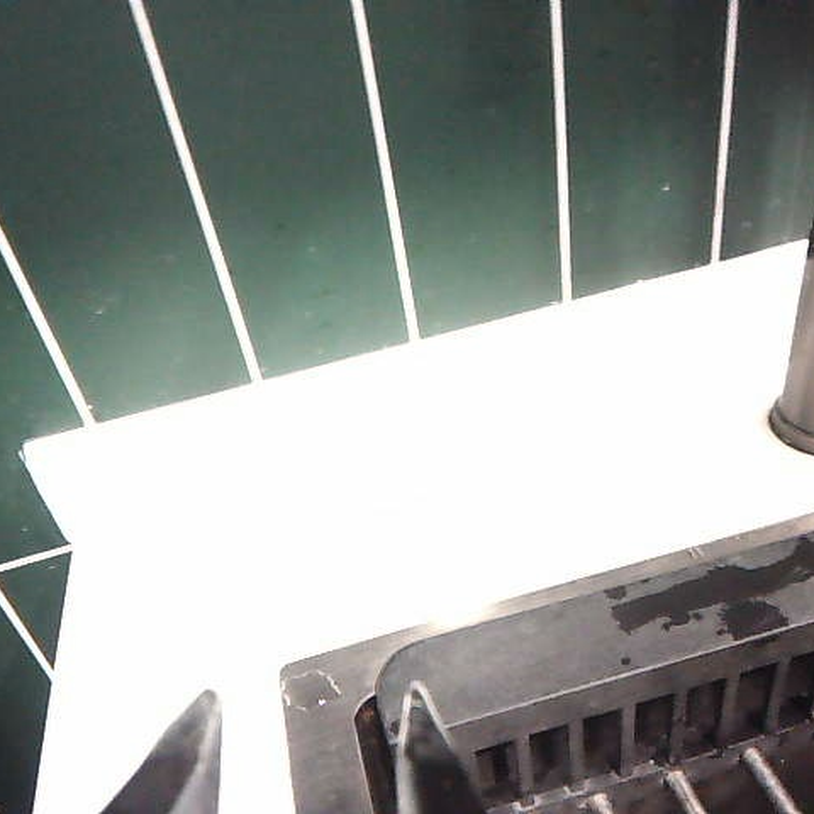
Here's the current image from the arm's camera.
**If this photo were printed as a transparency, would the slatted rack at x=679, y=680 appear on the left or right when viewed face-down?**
left

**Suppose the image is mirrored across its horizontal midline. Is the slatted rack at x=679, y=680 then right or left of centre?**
right

